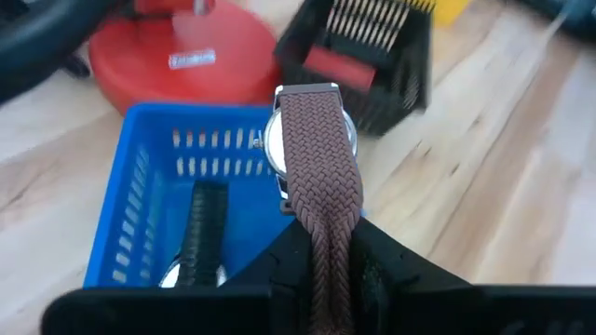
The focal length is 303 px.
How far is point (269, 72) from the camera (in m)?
0.235
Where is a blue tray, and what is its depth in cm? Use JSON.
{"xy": [140, 186], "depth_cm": 15.3}
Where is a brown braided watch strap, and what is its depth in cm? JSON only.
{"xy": [317, 158], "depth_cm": 9.5}
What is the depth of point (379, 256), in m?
0.070
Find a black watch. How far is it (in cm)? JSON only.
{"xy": [201, 228], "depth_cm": 15.3}
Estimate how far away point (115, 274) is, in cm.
12.4
